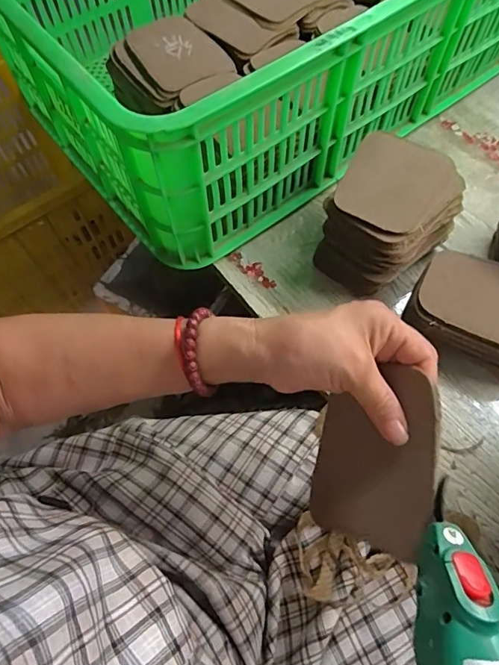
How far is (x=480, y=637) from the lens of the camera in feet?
0.69

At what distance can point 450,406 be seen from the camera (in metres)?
0.44

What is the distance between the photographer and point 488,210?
0.55 m

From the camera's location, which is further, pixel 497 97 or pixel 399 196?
pixel 497 97

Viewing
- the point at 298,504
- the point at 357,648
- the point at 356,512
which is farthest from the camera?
the point at 298,504

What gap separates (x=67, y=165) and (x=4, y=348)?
1.21m

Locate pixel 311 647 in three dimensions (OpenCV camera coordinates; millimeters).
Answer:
(46, 244, 361)

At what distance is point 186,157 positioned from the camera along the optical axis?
373mm

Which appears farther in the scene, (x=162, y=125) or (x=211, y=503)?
(x=211, y=503)

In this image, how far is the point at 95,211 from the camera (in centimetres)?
115.8

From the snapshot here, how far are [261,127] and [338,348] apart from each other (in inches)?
9.67

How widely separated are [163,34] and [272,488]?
51.3 centimetres

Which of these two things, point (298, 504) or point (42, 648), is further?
point (298, 504)

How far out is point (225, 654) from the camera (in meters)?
0.34

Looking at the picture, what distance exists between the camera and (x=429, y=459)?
0.27 m

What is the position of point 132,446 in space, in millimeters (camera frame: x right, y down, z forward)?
(-111, 107, 428)

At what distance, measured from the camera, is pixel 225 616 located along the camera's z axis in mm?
353

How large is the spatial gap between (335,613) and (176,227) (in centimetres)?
36.5

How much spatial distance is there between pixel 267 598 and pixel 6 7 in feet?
1.87

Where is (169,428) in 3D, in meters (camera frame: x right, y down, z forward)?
(-0.086, 0.101, 0.480)

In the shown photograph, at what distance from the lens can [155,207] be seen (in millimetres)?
428

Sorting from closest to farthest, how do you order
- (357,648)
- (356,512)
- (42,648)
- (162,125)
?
1. (42,648)
2. (356,512)
3. (162,125)
4. (357,648)

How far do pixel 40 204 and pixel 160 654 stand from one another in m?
0.75
